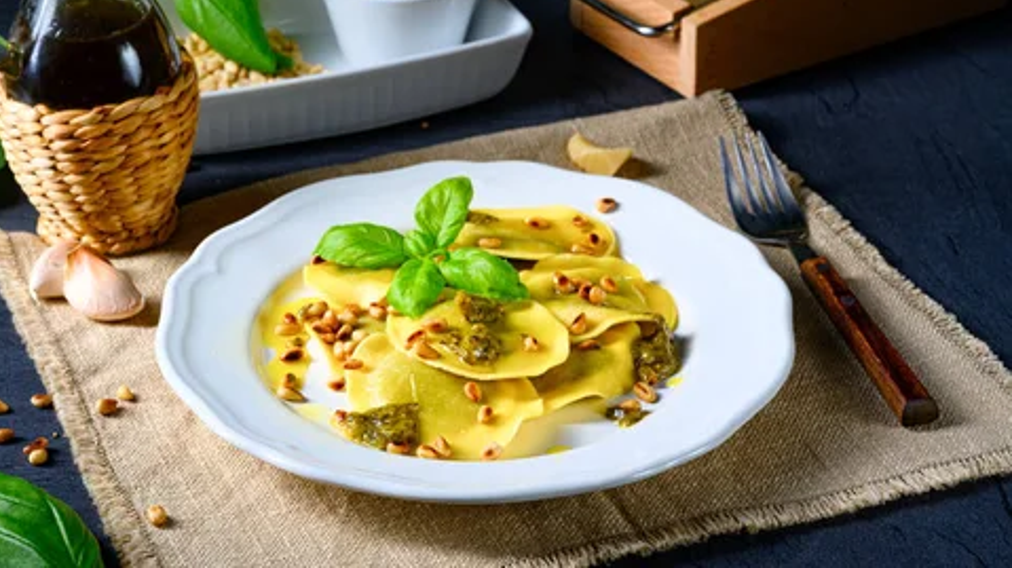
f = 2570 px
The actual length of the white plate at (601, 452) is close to 26.6 centimetres.
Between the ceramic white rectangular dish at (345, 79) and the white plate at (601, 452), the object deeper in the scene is the ceramic white rectangular dish.
